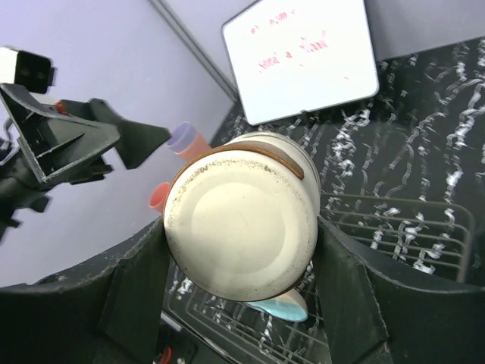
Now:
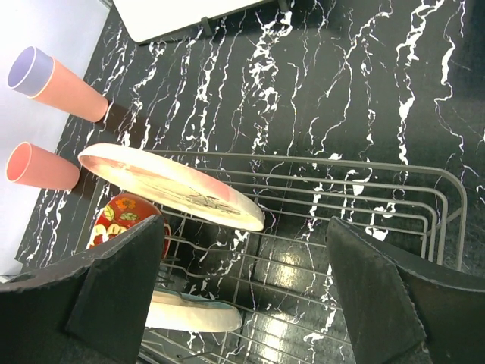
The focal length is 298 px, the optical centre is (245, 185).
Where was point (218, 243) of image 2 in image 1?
hidden
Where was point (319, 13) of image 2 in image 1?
[390, 111]
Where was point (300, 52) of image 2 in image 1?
[373, 137]
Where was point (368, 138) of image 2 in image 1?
[421, 198]
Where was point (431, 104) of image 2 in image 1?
[472, 176]
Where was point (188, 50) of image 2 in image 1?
[287, 131]
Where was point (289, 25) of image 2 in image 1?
[366, 118]
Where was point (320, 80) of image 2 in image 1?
[386, 156]
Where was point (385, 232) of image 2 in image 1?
[429, 267]
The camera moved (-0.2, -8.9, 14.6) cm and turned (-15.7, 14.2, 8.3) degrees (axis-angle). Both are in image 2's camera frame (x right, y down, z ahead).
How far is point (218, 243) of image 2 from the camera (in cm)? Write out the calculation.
Same point in image 1: hidden, so can't triangulate
Depth by eye ≈ 41.8 cm
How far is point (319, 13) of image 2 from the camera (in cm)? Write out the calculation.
Same point in image 1: (390, 111)
Lens distortion: small
Without the rotation = (390, 111) rotated by (15.7, -14.2, -8.3) degrees = (300, 10)
Parallax in x = 300 - 319 = -19 px
Pixels from centre = 300 - 245 = 55 px
Depth = (focal length * move right - pixels from centre * move ahead) / parallax = (298 * (-0.2) - 55 * 14.6) / (-19) = (-59.6 - 803) / (-19) = -862.6 / (-19) = 45.4 cm
